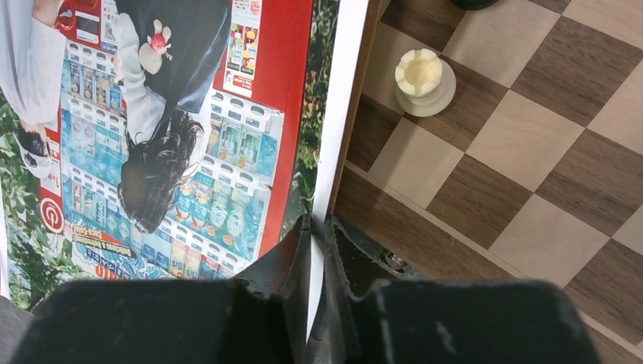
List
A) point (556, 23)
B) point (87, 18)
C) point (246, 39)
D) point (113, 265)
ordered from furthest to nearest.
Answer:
point (113, 265)
point (87, 18)
point (246, 39)
point (556, 23)

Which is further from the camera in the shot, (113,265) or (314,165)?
(113,265)

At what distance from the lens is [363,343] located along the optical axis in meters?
0.04

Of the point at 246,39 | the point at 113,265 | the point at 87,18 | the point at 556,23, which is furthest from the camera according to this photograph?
the point at 113,265

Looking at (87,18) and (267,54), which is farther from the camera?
(87,18)

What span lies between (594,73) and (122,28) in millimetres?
218

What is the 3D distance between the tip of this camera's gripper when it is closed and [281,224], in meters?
0.02

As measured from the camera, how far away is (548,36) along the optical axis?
0.12 metres

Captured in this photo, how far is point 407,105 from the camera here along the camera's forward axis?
13.6cm

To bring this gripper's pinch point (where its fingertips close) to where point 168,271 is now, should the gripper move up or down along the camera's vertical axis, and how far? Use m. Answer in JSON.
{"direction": "down", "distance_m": 0.037}

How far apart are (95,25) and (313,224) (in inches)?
6.51

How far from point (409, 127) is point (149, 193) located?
0.15 meters

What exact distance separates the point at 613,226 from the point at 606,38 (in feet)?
0.23

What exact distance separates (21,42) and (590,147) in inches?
12.19

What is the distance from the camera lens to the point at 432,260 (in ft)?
0.48

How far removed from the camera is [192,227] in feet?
0.61

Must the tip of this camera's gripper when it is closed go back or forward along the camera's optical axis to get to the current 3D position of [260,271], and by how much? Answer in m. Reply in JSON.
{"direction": "back", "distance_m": 0.066}

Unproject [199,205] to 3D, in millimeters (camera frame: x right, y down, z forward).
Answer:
(-66, 12, 180)

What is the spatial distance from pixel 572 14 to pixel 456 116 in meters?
0.05

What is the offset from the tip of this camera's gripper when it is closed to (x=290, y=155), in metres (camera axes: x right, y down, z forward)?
(-0.013, -0.030, 0.004)

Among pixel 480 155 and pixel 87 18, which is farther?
pixel 87 18

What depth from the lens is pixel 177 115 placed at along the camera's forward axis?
0.566ft

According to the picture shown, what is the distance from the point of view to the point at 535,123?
12.7cm

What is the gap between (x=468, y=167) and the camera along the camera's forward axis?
0.14 m

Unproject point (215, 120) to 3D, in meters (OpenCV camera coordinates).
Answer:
(-0.052, -0.031, 0.165)

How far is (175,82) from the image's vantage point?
16.8 centimetres

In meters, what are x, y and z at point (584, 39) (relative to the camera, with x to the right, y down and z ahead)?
(0.097, -0.052, 0.118)
